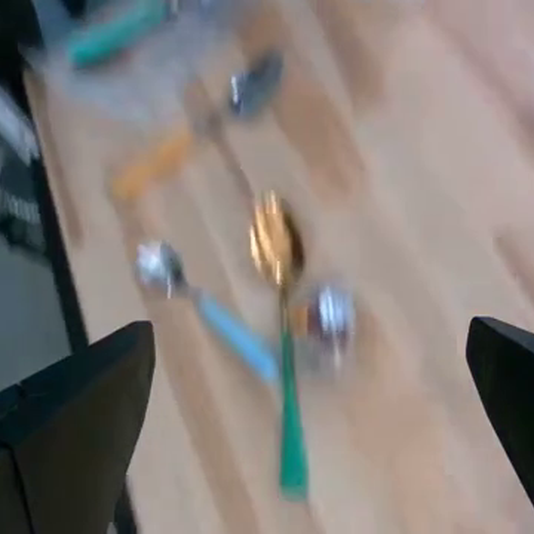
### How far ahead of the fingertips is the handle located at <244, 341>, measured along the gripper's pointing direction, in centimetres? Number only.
21.0

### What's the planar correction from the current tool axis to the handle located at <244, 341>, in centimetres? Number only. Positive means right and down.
(-3.4, 11.9)

